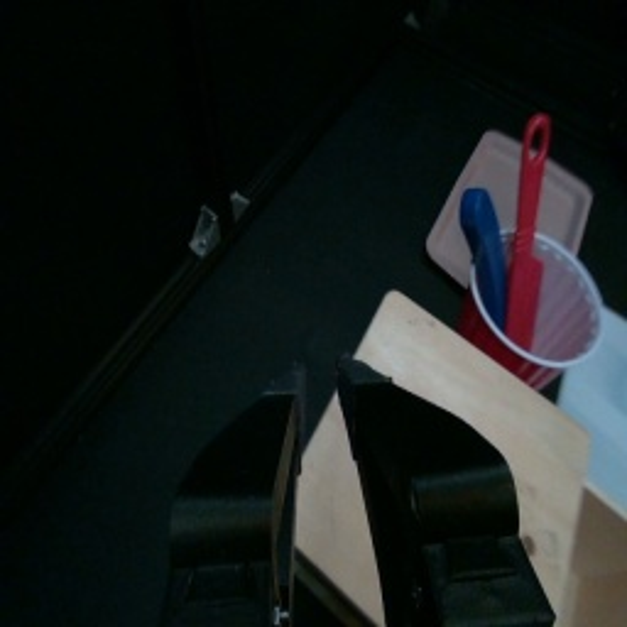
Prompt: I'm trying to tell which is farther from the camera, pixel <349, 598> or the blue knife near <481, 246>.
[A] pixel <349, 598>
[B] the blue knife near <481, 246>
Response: B

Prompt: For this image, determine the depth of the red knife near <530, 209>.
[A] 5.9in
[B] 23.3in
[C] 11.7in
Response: C

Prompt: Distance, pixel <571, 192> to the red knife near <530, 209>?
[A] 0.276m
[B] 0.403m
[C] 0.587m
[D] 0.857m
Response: A

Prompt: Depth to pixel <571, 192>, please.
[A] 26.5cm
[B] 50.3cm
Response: B

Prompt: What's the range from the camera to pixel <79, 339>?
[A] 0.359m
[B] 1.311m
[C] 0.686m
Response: A

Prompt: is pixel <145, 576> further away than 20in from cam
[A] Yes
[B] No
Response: B

